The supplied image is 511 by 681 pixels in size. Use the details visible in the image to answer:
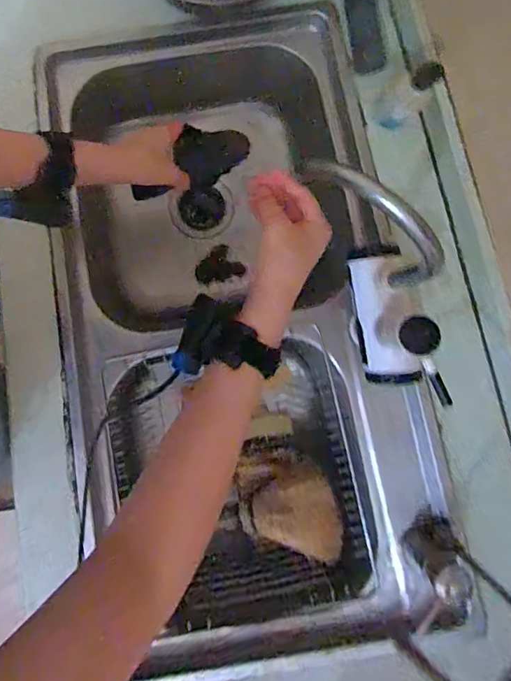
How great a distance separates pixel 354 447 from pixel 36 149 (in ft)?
1.81

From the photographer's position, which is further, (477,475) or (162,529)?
(477,475)

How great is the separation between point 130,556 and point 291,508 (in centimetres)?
35.2

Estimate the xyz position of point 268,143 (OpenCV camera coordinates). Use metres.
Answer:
(0.020, -0.331, 0.755)

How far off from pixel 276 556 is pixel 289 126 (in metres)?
0.59

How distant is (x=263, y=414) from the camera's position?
0.74m

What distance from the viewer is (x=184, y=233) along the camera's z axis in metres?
0.81

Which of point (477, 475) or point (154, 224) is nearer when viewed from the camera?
point (477, 475)

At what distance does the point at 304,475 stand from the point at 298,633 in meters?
0.15

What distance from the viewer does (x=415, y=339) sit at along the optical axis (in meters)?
0.50

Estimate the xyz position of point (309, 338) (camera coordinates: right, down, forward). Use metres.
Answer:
(0.058, -0.015, 0.637)

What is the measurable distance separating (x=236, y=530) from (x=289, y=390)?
185 millimetres

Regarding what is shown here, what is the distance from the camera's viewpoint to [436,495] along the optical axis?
673 mm

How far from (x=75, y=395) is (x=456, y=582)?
0.43 meters

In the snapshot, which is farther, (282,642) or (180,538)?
(282,642)

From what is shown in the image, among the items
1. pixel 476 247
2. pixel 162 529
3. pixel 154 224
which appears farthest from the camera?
pixel 154 224

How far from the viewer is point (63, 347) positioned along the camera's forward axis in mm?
611

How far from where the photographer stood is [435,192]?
0.63 meters

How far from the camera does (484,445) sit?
64.7 centimetres

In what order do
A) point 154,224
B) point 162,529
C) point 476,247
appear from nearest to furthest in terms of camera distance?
point 162,529 → point 476,247 → point 154,224

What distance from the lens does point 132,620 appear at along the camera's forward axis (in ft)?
1.13

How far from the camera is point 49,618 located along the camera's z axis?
323 mm

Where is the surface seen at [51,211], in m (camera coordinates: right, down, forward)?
(-0.200, -0.126, 0.427)
